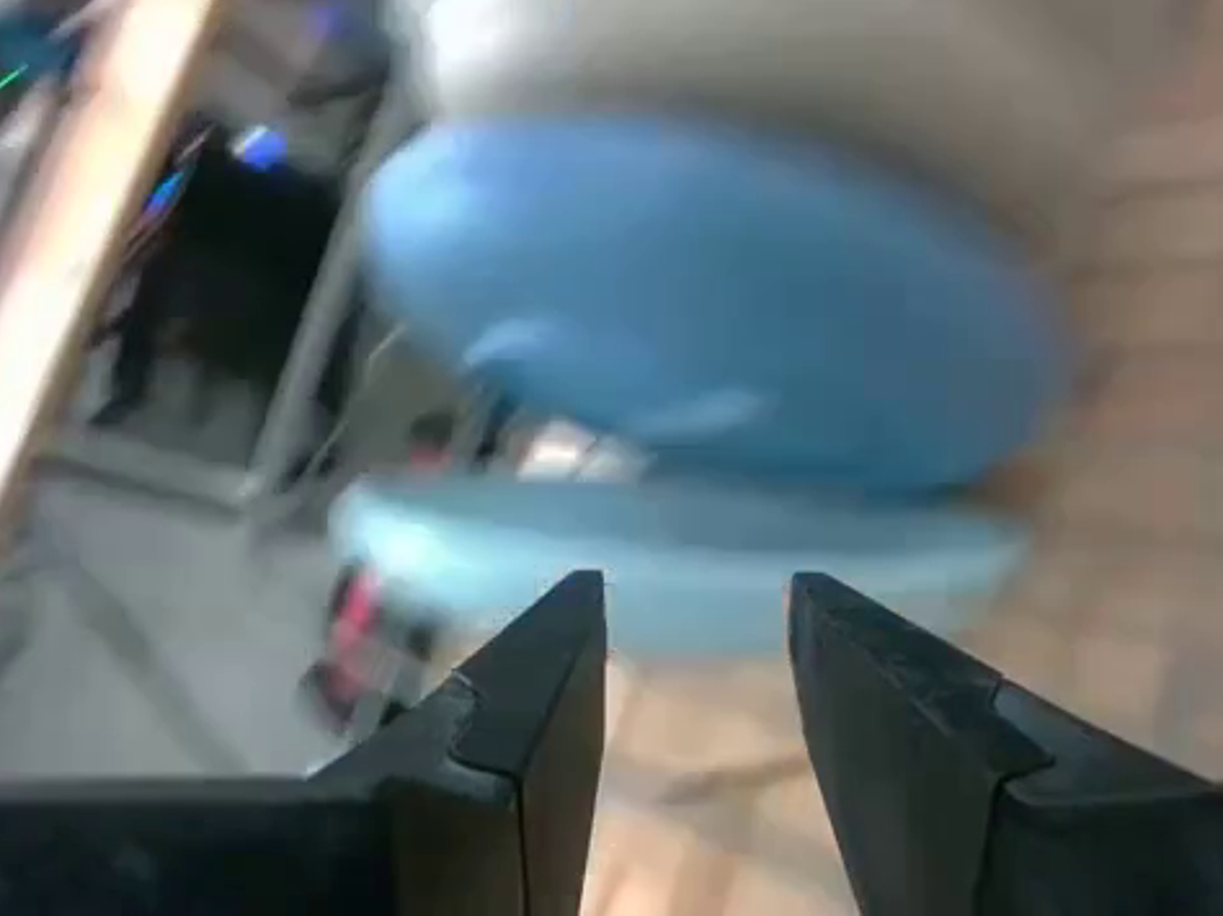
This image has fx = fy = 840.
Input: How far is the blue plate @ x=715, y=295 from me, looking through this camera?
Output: 0.163 meters.
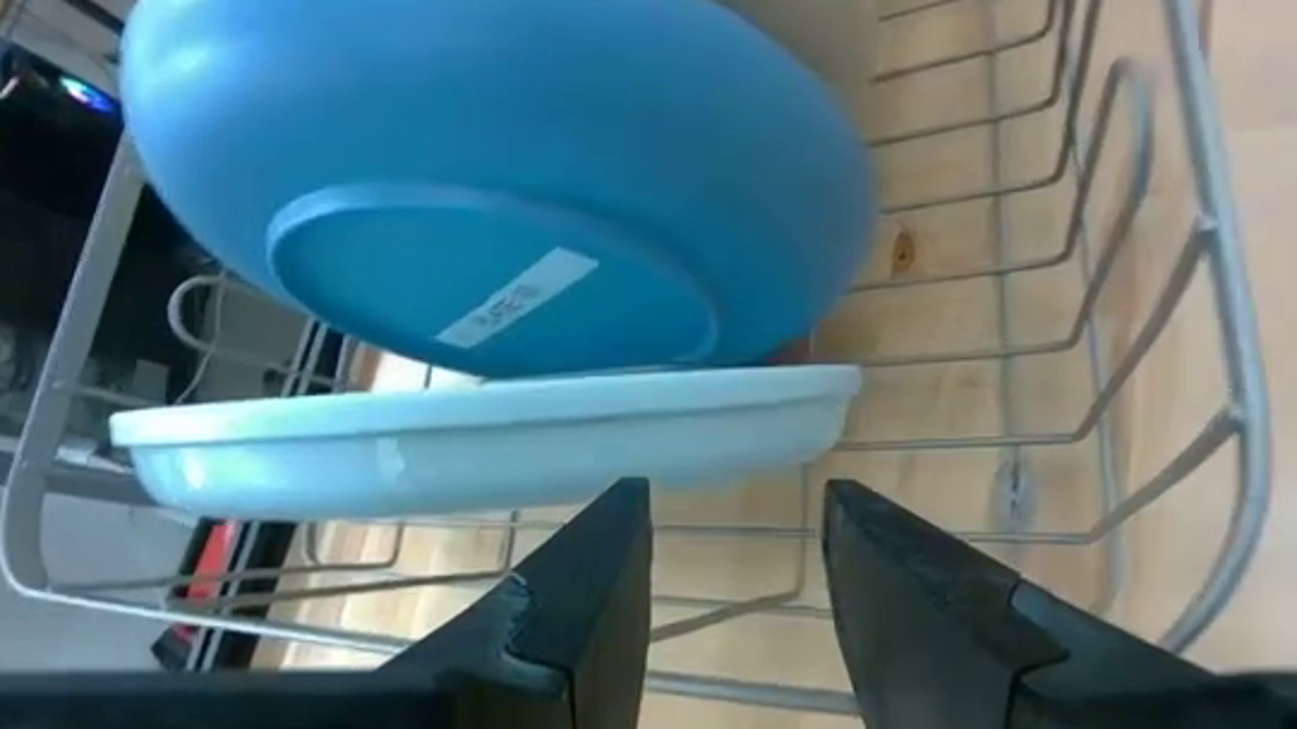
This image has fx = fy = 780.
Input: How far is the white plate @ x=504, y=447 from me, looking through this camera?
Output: 0.131 meters.
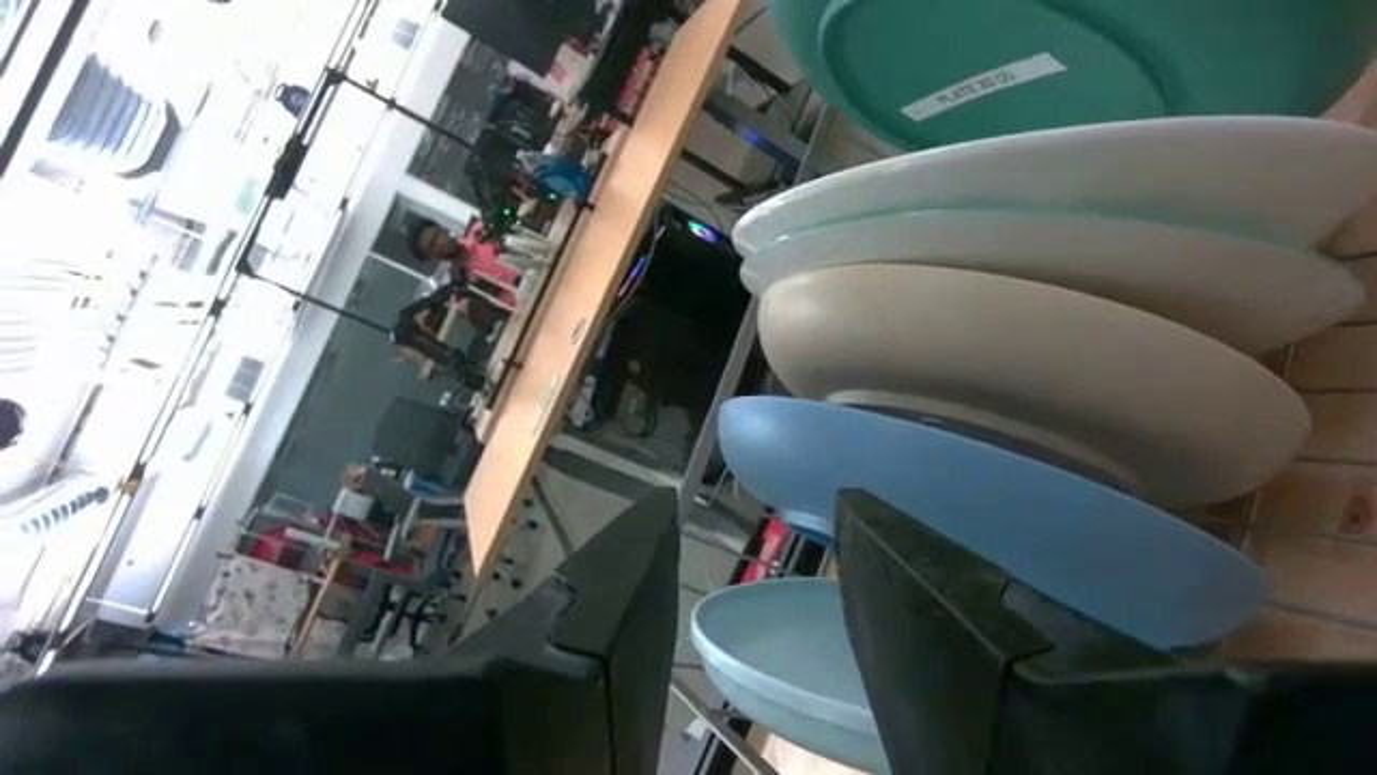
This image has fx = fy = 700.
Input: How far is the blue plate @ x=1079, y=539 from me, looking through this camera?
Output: 0.184 meters.
